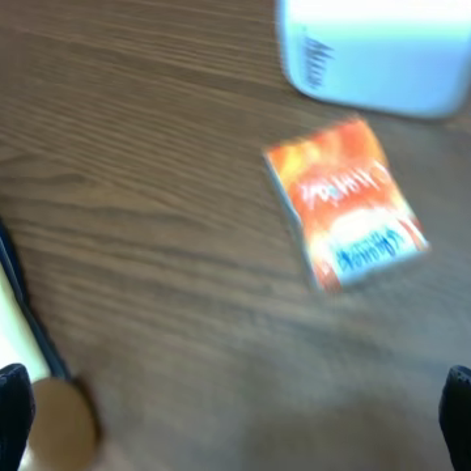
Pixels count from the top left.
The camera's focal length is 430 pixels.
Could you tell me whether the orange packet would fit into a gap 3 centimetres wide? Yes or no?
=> No
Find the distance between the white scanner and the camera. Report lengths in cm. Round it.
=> 20
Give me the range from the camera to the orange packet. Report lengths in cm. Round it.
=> 19
